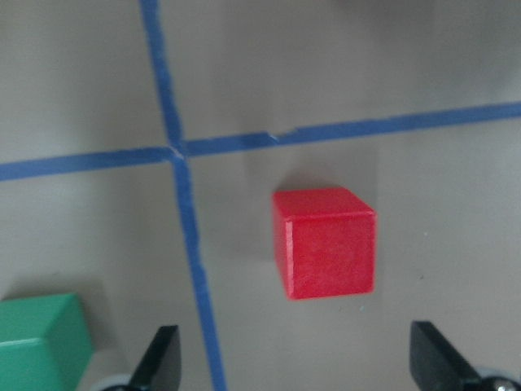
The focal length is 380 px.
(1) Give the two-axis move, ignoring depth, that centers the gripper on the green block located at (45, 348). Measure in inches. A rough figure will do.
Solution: 5 inches left; 1 inch down
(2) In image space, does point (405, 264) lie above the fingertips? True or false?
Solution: true
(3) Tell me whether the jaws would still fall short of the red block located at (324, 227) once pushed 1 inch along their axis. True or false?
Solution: true
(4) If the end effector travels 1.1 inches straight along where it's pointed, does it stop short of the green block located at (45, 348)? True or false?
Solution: true
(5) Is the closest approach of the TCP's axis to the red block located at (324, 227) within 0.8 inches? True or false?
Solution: false
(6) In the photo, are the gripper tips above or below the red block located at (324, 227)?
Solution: below
